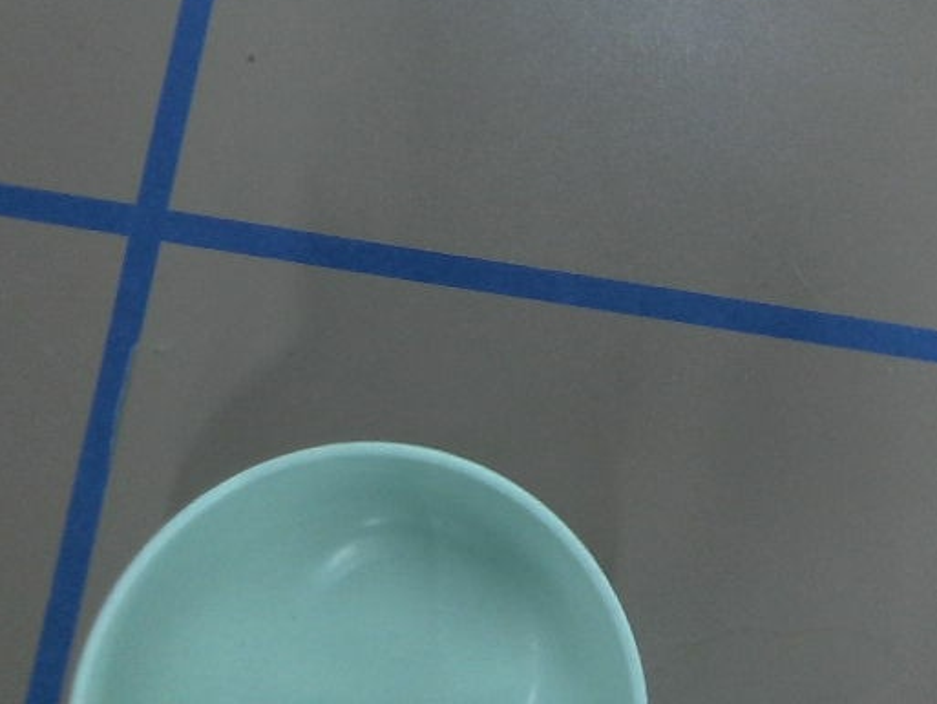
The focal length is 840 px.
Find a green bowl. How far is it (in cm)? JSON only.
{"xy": [360, 571], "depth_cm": 24.6}
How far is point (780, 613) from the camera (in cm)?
25.9
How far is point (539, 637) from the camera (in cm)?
24.1
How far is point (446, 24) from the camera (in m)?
0.271
